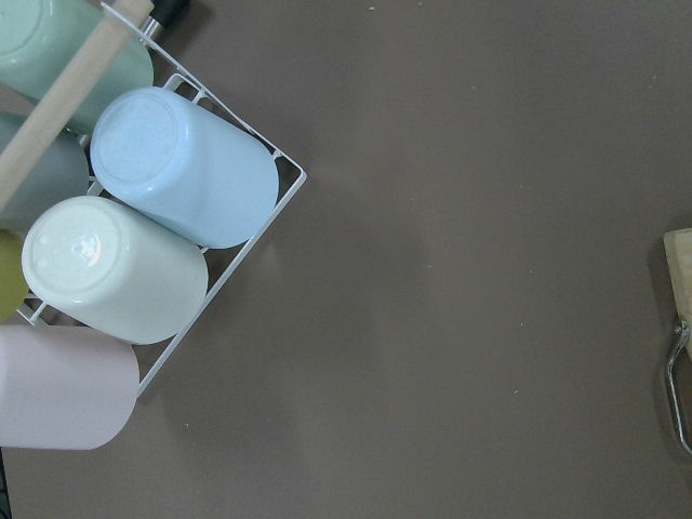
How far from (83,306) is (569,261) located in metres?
0.316

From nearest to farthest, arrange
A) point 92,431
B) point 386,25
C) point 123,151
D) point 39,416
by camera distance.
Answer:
point 123,151 → point 39,416 → point 92,431 → point 386,25

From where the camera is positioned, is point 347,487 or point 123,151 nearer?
point 123,151

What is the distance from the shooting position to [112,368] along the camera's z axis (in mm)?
295

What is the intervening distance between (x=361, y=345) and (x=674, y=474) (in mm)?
239

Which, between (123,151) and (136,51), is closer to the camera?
(123,151)

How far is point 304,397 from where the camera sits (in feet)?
1.267

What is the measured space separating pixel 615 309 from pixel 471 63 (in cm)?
21.0

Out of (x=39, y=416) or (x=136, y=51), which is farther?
(x=136, y=51)

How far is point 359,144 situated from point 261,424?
0.753 ft

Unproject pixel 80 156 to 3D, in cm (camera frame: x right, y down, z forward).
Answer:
(-17.1, -6.8, 32.4)

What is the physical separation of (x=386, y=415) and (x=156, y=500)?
0.641 ft

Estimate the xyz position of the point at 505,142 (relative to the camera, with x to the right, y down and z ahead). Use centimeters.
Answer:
(11.8, -9.0, 37.5)

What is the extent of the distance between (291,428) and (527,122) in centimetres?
29.2

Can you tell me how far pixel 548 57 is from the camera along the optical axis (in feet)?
1.225

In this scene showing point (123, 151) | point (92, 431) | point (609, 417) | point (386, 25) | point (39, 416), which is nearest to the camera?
point (123, 151)

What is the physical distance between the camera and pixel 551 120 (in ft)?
1.220

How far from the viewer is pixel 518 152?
374 mm

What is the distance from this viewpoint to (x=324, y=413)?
15.12 inches

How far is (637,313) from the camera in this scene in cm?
36.1

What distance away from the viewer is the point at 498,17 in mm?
379

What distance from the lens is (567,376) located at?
0.365 meters

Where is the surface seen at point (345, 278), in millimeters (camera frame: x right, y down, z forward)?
(-1, 12, 386)
